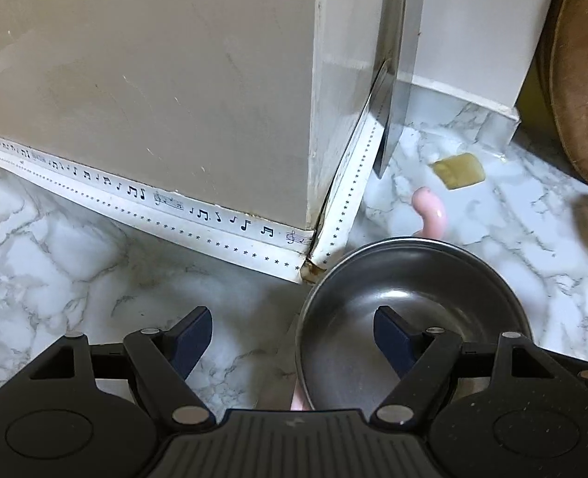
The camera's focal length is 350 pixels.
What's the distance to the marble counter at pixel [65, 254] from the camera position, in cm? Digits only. 26.3
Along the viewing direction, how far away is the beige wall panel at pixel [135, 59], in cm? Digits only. 12.8
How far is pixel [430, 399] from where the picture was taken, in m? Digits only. 0.064
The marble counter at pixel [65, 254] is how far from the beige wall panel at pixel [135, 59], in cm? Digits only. 21.3
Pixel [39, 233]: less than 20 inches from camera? yes
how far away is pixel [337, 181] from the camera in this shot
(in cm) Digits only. 22.1
